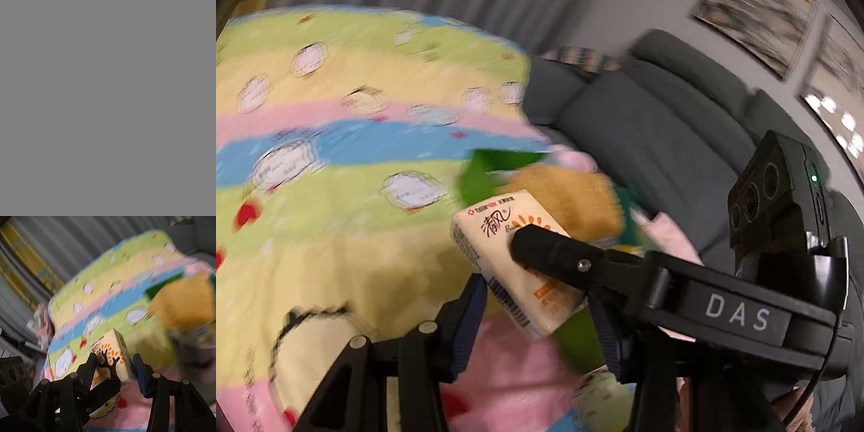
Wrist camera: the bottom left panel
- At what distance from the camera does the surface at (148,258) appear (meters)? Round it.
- 0.46 meters
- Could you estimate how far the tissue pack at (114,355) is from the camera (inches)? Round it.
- 4 inches
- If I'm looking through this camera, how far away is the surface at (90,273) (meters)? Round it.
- 0.57 meters
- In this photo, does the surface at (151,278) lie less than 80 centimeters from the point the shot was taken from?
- Yep
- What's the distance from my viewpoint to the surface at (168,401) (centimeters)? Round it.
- 4 centimeters
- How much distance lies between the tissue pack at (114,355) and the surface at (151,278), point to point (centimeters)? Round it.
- 41 centimeters
